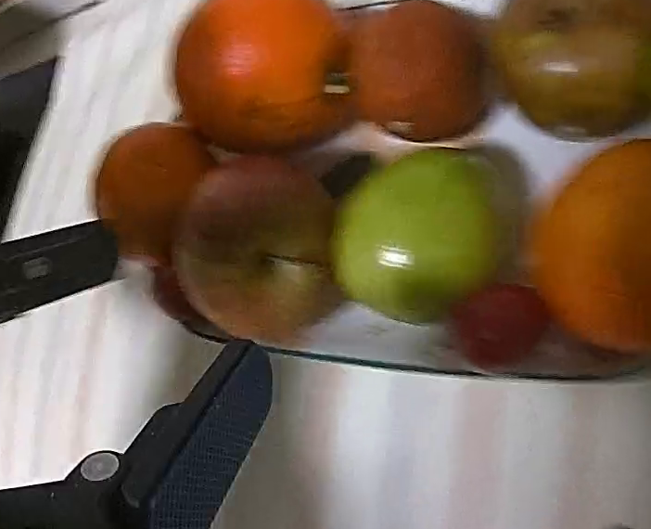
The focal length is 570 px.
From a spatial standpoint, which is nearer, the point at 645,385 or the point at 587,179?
the point at 587,179

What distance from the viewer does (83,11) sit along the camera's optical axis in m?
0.457

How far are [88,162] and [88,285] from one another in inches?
9.45

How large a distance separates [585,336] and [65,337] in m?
0.300

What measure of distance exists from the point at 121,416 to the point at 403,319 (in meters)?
0.186

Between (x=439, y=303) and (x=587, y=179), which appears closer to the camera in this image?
(x=587, y=179)

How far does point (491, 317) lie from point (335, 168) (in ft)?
0.378

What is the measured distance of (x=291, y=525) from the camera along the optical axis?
0.226 meters

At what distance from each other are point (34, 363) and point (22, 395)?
0.026 meters

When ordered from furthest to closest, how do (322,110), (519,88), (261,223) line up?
1. (322,110)
2. (261,223)
3. (519,88)

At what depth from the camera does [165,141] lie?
0.235 meters

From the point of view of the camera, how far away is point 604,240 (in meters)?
0.139

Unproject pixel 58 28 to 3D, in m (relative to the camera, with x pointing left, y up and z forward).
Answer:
(0.270, 0.207, 0.476)

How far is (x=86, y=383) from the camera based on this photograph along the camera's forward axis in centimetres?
31.0

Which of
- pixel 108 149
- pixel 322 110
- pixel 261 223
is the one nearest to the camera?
pixel 261 223

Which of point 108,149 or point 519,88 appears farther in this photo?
point 108,149

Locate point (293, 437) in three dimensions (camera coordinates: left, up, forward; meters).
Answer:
(0.016, -0.072, 0.236)

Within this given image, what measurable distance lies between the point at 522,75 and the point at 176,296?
159 mm

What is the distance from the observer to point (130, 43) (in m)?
0.392

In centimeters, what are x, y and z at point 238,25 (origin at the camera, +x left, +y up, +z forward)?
(3.7, 9.0, 20.8)

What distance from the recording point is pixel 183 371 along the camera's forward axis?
275 mm

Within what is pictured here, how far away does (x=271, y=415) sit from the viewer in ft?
0.798

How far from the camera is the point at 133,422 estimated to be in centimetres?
28.5
